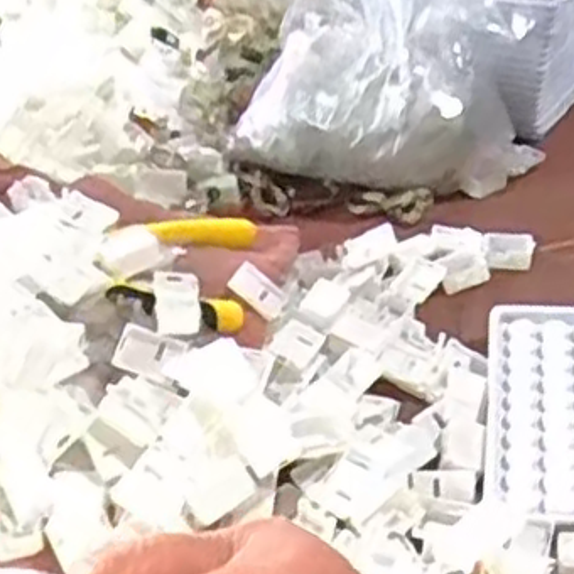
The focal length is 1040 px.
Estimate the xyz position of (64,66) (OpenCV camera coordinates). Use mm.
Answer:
(-153, -152, 751)

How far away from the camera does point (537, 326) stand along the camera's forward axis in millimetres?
493

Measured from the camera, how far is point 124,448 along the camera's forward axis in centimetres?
41.7

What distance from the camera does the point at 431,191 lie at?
59.8cm

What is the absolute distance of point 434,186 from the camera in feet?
1.978

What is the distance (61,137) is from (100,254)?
174mm

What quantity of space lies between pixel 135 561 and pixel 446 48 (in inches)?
17.22

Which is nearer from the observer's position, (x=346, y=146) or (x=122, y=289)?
(x=122, y=289)

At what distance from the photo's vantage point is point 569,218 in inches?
22.60

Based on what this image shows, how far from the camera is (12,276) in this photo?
46.4cm

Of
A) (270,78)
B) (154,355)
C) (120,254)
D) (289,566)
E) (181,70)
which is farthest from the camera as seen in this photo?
(181,70)

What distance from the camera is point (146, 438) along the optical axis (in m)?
0.420

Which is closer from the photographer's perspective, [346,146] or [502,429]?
[502,429]

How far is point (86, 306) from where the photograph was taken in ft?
1.529

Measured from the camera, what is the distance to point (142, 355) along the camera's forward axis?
17.50 inches

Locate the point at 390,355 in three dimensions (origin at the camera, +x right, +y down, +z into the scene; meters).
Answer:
(0.050, 0.033, 0.496)

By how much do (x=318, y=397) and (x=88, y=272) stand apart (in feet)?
0.404

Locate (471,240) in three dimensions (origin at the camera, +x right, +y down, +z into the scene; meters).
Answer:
(0.100, -0.025, 0.558)

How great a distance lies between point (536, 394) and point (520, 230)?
0.133 metres

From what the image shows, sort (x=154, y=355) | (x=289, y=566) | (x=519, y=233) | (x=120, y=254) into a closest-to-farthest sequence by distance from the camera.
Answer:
1. (x=289, y=566)
2. (x=154, y=355)
3. (x=120, y=254)
4. (x=519, y=233)

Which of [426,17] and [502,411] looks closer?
[502,411]

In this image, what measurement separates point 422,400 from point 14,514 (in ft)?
0.621
